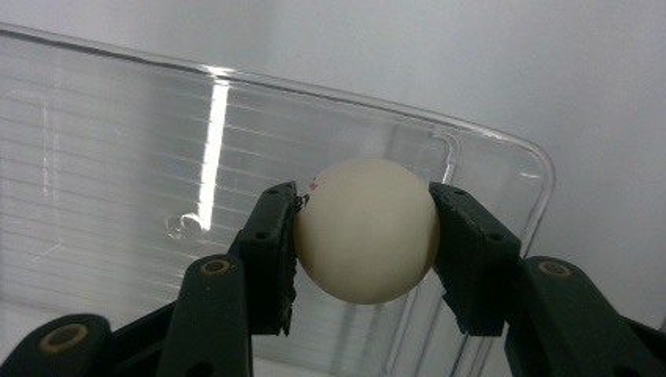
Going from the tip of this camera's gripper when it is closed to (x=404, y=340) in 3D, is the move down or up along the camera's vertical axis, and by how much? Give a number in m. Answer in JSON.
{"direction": "down", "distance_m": 0.080}

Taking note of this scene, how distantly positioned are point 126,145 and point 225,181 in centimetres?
5.5

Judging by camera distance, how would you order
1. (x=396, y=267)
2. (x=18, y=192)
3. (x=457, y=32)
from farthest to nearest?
(x=18, y=192), (x=457, y=32), (x=396, y=267)

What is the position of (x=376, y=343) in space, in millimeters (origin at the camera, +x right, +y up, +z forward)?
(25, -89, 197)

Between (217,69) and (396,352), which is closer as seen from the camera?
(217,69)

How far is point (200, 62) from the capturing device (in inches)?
6.45

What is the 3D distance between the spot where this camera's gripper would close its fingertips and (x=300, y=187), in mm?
68

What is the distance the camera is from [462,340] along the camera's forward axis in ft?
0.64

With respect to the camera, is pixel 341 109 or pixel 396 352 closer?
pixel 341 109

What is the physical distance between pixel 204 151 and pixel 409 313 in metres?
0.14

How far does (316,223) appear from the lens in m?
0.08

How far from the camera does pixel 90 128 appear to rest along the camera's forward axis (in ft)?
0.57

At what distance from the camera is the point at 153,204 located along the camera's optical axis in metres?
0.18

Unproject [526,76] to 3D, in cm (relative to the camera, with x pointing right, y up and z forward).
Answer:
(8.9, 5.2, 15.6)

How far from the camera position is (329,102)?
164 millimetres

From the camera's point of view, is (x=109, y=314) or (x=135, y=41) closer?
(x=135, y=41)

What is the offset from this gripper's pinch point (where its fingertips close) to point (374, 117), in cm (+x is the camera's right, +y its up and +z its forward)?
(1.0, 4.2, 5.1)

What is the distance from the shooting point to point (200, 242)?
7.40 inches

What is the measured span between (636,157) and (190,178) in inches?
8.71

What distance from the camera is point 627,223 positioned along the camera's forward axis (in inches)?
6.74

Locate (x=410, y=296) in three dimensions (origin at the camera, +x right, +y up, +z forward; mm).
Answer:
(43, -59, 187)

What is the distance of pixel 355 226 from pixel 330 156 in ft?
0.33

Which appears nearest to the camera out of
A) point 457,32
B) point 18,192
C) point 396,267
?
point 396,267

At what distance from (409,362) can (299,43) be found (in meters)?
0.19

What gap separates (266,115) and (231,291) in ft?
0.40

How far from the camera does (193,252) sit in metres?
0.19

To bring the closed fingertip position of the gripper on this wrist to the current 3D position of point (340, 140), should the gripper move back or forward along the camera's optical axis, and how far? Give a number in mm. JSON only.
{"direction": "forward", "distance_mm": 55}
